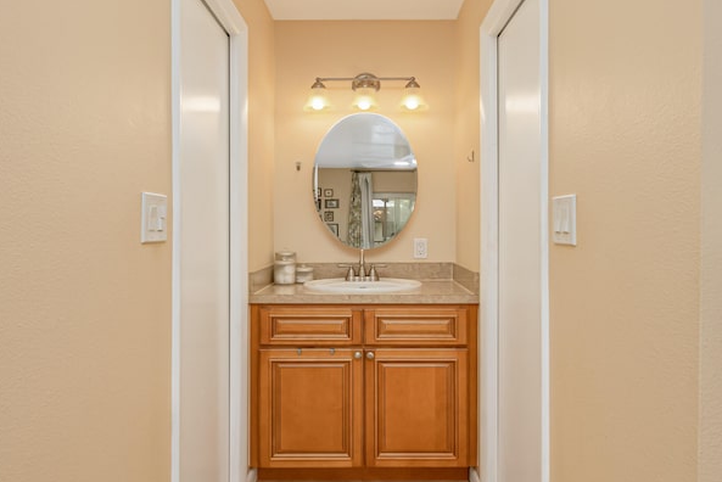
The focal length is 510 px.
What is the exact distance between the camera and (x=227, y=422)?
211 centimetres

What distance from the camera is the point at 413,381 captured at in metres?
2.31

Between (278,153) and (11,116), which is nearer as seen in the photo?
(11,116)

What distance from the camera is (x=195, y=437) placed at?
1.71 m

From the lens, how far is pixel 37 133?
801mm

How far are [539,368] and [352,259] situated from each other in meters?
1.49

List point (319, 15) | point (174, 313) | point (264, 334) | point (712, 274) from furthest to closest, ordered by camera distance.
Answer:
point (319, 15), point (264, 334), point (174, 313), point (712, 274)

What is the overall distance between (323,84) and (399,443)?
6.19 feet

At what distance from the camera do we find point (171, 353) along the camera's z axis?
1376mm

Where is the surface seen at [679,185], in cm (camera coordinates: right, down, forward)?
(48, -8, 76)

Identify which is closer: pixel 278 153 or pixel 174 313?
pixel 174 313

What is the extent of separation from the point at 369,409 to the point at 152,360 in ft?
4.23

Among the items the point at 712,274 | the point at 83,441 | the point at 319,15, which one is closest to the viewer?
the point at 712,274

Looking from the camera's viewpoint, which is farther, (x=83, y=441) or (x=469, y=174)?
(x=469, y=174)

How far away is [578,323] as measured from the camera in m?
1.14

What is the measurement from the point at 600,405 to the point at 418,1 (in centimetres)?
222

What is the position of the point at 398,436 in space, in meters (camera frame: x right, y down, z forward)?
(0.17, 0.89, 2.33)

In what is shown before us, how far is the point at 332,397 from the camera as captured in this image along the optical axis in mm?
2313

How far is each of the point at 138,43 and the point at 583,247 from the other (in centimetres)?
110

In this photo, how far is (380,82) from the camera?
2.84 meters

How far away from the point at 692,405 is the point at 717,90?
1.49ft

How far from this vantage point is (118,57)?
106cm

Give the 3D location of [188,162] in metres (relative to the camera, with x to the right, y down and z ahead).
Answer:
(-0.55, -0.25, 1.61)
